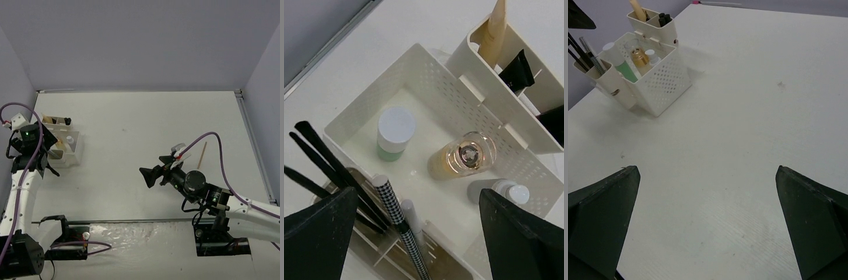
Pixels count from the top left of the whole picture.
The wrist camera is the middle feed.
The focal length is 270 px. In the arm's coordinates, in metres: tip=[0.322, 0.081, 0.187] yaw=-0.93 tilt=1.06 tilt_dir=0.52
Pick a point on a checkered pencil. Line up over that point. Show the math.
Checkered pencil: pixel (407, 233)
Spot straight below the gripper: (392, 199)
Gap right in the picture ≈ -0.001 m
Gap up in the picture ≈ -0.026 m
Picture right, in the arm's axes = (cos(yaw), sin(yaw)) = (cos(-0.93), sin(-0.93)) = (0.598, -0.802)
Picture up, in the arm's axes = (-sin(yaw), cos(yaw)) = (0.802, 0.598)
Move = gap right · picture right + gap up · picture up = -0.001 · (0.598, -0.802) + (-0.026) · (0.802, 0.598) = (-0.021, -0.015) m
Goal = tip + move = (0.322, 0.081) + (-0.021, -0.015) = (0.301, 0.066) m
Length of the move = √((-0.021)² + (-0.015)²) = 0.026 m
Lined up before the move (within 0.02 m)? 0.026 ≥ 0.02, so no
